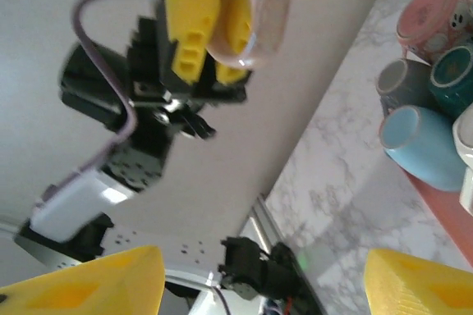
[request] If the photo were rotated 90 degrees clockwise, which would be further left: the green mug at <471, 71> or the pink mug at <435, 22>?
[reply] The green mug.
[request] Which way should I slide the crop box to centre the green mug at <471, 71>, left or right?
[reply] Right.
[request] Tapping the green mug at <471, 71> on its right edge sends it which way, away from the centre or toward the centre of the image?
[reply] Toward the centre.
[request] If this photo were rotated 180 degrees, which would then sit nearer the top edge, the teal ceramic mug at <416, 139> or the pink mug at <435, 22>?
[reply] The teal ceramic mug.
